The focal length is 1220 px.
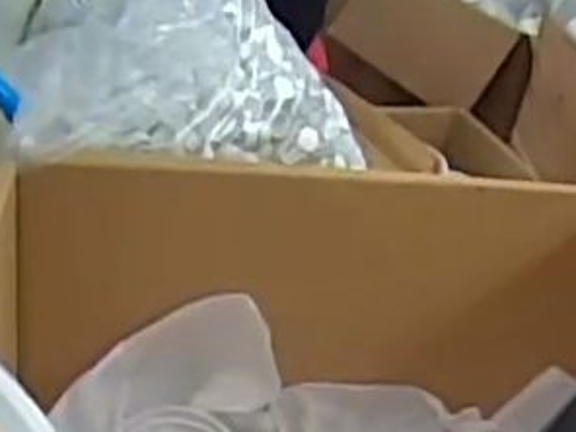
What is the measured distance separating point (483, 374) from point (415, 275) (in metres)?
0.124

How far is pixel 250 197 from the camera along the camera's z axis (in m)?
0.864

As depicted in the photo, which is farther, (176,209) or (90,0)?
(90,0)

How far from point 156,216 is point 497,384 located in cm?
32.9

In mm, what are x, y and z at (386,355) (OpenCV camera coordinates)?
(79, 113, 986)

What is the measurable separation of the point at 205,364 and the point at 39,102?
9.18 inches

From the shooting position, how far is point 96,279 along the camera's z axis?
904 millimetres

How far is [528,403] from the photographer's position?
98.7 centimetres

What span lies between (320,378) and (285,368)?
1.28 inches

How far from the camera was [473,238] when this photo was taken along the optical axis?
90.9cm

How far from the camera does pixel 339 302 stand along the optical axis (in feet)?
3.080

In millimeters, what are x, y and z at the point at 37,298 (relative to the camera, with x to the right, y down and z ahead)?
(-190, 63, 917)

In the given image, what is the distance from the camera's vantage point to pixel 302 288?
0.926 meters

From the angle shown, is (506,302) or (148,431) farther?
(506,302)

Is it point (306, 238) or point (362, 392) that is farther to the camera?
point (362, 392)

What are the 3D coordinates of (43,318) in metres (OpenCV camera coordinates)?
(-0.187, 0.078, 0.927)

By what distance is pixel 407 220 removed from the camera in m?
0.892

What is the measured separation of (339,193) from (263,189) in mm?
54

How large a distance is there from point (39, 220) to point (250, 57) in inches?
8.62

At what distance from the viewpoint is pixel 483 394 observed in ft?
3.308

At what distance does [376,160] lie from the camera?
111.1 cm
